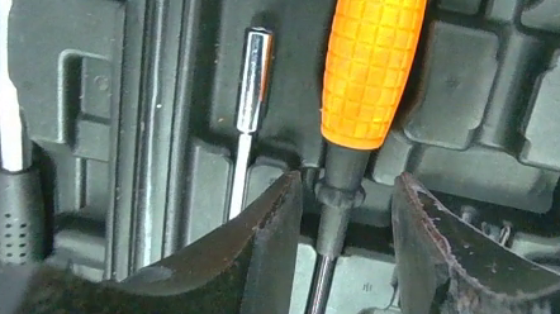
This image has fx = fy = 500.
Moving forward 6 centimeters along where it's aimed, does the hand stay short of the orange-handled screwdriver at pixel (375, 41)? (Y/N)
N
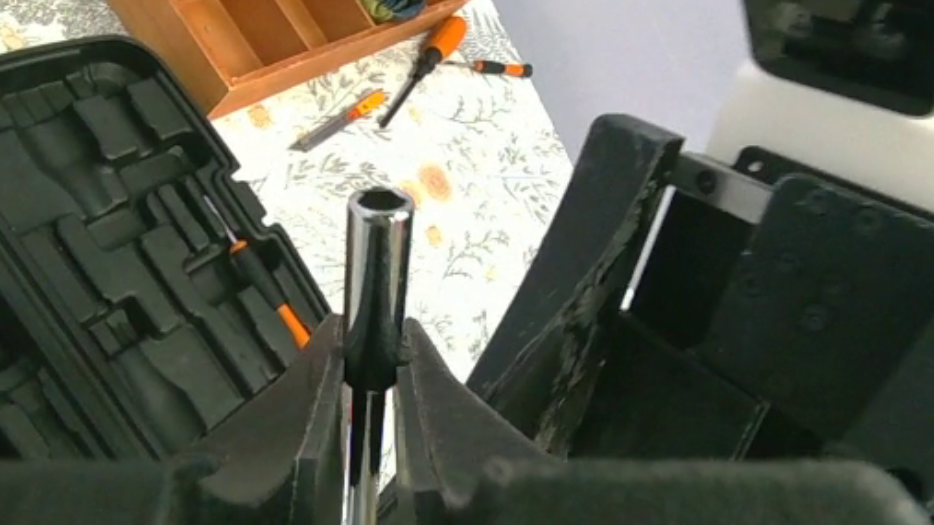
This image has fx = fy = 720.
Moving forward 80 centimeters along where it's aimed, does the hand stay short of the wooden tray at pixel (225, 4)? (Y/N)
N
